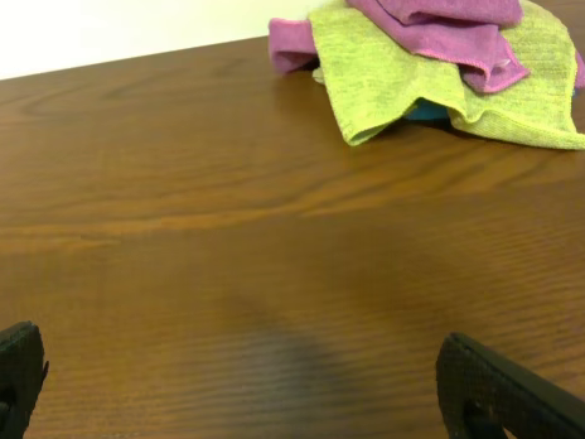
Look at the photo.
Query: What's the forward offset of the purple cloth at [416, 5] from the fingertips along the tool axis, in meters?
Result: around 0.312 m
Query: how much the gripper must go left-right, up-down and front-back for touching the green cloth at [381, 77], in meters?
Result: 0.123 m right, 0.031 m up and 0.301 m forward
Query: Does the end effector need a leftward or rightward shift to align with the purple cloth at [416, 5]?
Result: right
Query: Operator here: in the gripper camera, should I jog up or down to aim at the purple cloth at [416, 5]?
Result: up
